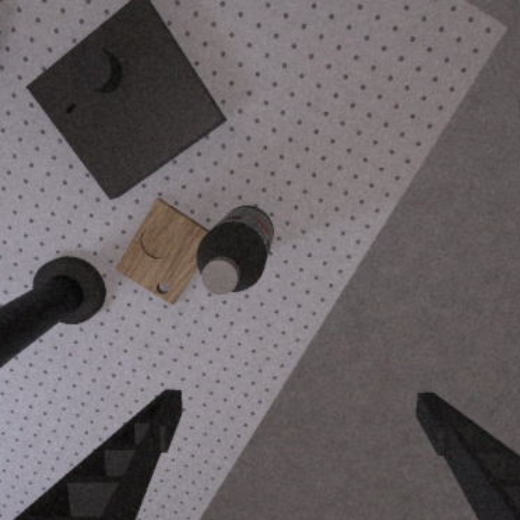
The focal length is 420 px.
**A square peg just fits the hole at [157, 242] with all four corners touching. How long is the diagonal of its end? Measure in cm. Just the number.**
4.3

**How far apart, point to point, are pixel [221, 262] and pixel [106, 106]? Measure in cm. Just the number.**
26.1

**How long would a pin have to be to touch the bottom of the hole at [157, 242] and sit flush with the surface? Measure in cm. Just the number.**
0.6

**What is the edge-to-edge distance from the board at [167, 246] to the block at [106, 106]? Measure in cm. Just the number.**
2.7

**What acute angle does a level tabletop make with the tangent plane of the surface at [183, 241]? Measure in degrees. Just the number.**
0

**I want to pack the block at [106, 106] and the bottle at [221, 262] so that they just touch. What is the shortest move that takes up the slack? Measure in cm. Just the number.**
9.0

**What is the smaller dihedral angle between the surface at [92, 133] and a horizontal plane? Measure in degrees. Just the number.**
0

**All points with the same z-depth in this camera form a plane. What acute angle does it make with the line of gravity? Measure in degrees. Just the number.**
74

